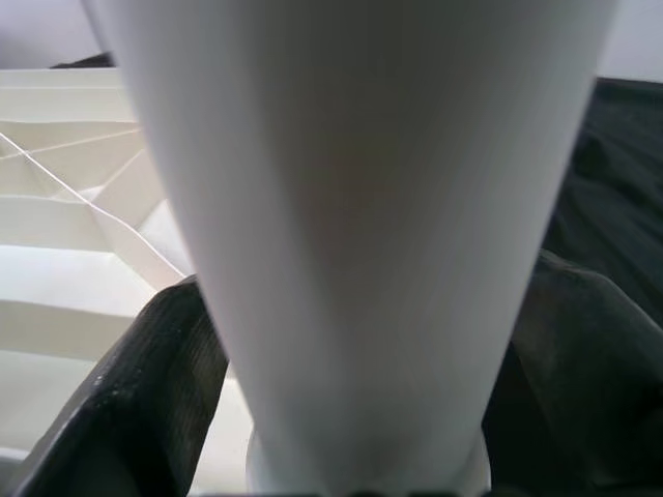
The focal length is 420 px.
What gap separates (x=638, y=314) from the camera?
65 millimetres

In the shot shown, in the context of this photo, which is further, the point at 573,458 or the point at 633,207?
the point at 633,207

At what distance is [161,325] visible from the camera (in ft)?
0.208

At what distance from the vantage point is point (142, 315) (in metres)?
0.067

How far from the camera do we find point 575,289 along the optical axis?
0.219ft

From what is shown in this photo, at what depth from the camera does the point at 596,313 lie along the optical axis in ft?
0.209

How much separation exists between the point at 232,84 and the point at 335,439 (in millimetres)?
50

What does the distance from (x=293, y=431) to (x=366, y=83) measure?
0.169 feet

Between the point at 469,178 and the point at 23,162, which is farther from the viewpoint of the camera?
the point at 23,162

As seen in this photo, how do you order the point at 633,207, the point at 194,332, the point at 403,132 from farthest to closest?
the point at 633,207
the point at 194,332
the point at 403,132

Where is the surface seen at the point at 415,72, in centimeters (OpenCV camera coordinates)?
(0.8, -1.7, 4.2)

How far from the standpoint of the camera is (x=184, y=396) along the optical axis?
0.062 meters

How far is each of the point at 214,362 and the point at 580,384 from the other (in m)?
0.058

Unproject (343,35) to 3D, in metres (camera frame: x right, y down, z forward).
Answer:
(0.001, -0.020, 0.041)

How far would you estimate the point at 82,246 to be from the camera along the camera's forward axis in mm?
244

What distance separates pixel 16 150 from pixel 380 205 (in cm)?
33.8

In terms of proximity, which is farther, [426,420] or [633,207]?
[633,207]

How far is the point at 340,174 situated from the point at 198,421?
4.5 centimetres

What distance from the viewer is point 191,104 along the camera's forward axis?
5.1cm

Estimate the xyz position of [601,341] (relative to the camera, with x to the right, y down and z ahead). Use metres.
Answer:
(0.040, 0.015, 0.062)

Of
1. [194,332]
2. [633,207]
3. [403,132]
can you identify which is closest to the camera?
[403,132]

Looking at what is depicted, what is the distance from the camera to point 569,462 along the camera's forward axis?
2.67 inches

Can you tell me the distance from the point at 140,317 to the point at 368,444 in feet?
0.133
